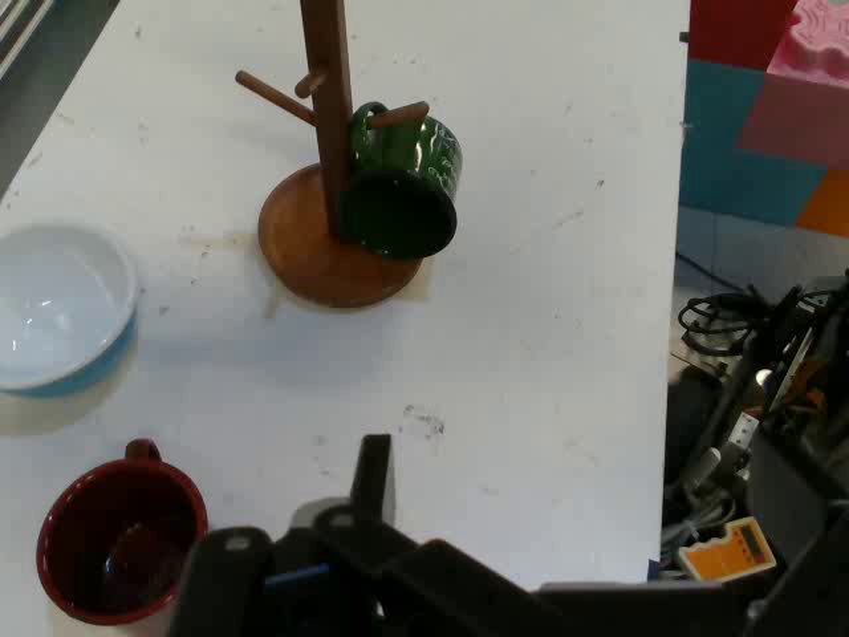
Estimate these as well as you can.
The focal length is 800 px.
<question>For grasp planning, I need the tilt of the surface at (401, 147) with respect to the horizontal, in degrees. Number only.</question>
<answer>3</answer>
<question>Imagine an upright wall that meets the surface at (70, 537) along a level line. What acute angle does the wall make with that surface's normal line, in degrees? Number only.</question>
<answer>86</answer>
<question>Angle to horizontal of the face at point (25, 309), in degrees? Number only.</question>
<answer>36</answer>
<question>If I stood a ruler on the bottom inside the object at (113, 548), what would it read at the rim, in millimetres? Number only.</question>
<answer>77</answer>
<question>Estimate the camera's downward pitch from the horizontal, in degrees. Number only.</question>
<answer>59</answer>
